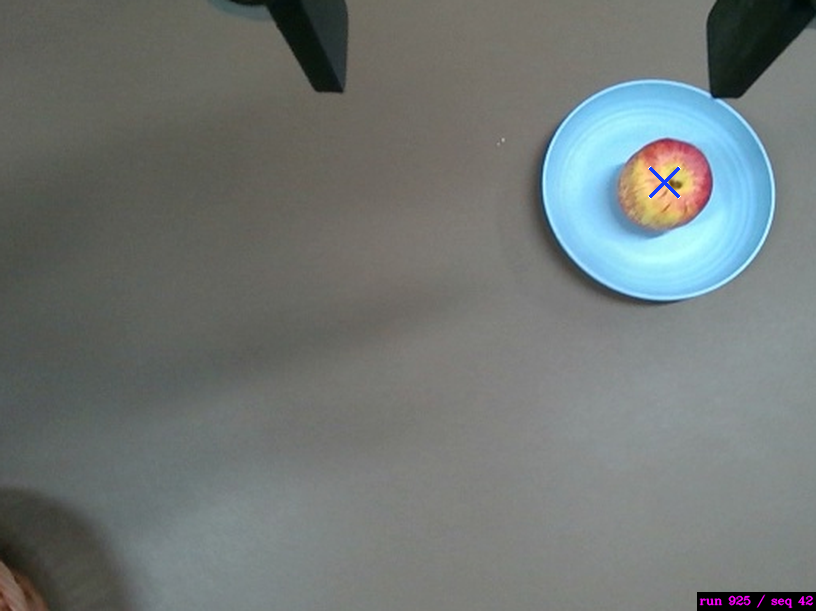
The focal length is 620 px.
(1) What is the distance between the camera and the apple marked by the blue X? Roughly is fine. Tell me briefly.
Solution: About 0.48 m from the camera.
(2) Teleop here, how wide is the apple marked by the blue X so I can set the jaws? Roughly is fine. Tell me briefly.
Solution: About 0.08 m across.
